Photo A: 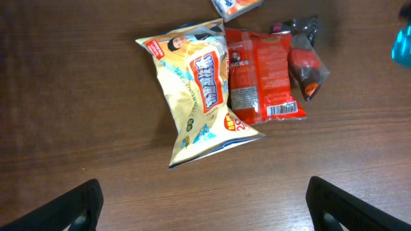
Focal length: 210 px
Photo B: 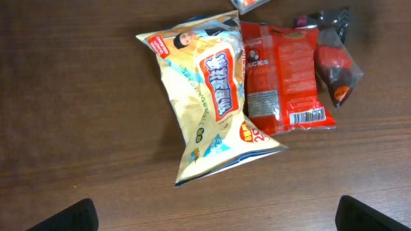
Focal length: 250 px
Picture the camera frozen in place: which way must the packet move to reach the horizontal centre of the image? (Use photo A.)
left
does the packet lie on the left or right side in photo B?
right
